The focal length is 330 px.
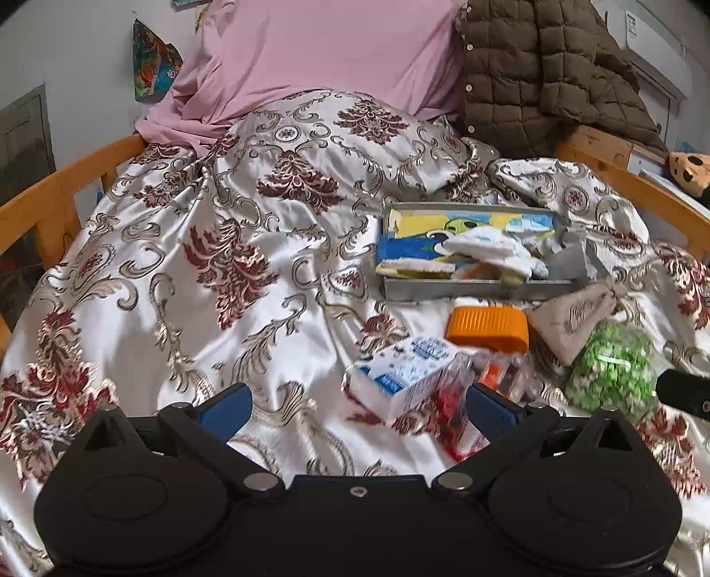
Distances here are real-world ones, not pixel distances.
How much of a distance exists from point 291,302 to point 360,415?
16.1 cm

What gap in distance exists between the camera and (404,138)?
2.276ft

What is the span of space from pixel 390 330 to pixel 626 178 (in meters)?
0.659

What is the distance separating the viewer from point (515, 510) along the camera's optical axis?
0.047 meters

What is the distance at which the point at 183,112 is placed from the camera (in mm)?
702

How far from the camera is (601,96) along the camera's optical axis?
60.2 cm

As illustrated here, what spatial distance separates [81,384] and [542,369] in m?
0.461

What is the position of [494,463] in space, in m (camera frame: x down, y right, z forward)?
(0.036, 0.031, 0.065)

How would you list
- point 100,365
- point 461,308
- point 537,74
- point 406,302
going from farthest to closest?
point 537,74 > point 406,302 > point 461,308 > point 100,365

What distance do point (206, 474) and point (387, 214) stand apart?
0.595 meters

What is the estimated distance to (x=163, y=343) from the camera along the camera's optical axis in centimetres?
26.6

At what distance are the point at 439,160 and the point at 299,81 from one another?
51.6 centimetres

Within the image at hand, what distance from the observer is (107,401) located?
19.3 centimetres

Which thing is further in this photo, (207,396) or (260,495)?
(207,396)

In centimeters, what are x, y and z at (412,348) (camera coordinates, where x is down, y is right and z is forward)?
(4.5, 5.5, 33.7)

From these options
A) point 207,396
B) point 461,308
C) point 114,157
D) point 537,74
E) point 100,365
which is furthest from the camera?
point 537,74

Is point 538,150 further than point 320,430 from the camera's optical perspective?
Yes

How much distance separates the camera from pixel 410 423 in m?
0.279

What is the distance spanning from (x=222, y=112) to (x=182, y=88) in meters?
0.148

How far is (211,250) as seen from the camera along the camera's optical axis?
392mm

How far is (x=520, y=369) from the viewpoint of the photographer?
28.1 centimetres

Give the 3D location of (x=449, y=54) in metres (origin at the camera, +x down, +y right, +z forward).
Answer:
(-0.907, 0.326, 0.920)

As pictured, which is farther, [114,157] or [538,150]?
[538,150]
